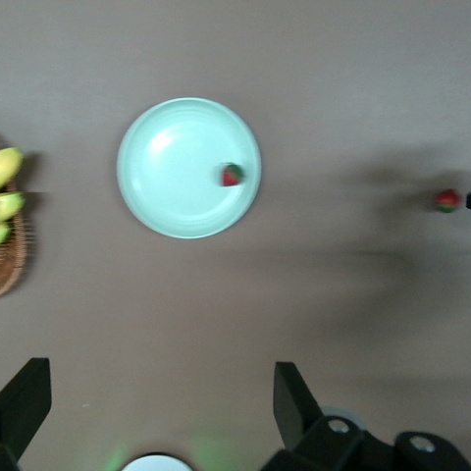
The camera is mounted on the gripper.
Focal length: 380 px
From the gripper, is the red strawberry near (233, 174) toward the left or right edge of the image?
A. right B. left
A

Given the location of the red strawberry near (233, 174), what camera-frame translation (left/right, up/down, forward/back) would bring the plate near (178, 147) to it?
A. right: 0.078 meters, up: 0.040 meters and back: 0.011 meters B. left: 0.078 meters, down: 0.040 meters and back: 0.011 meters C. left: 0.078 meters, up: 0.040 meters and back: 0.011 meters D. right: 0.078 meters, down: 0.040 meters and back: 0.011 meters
D

